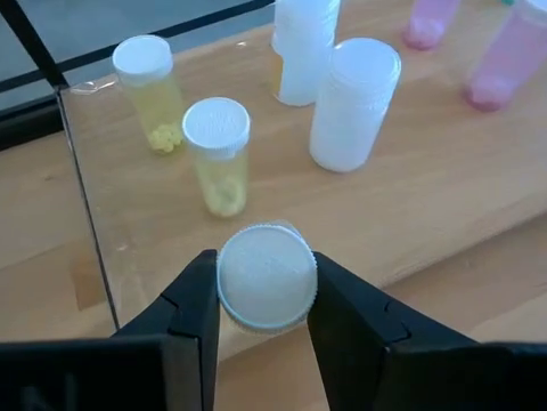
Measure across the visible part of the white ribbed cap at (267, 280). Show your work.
True span ≈ 2.9 cm
Edges: (267, 223), (267, 333)
Apparent span = 333 - 223 = 110 px
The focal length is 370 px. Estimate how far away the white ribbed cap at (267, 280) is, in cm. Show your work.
Depth = focal length · true span / apparent span = 370 · 2.9 / 110 = 9.8 cm
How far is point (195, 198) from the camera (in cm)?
20.0
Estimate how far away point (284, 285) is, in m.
0.093
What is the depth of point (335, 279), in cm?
8.6
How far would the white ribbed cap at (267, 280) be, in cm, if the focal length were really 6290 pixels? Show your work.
Depth = focal length · true span / apparent span = 6290 · 2.9 / 110 = 165.8 cm
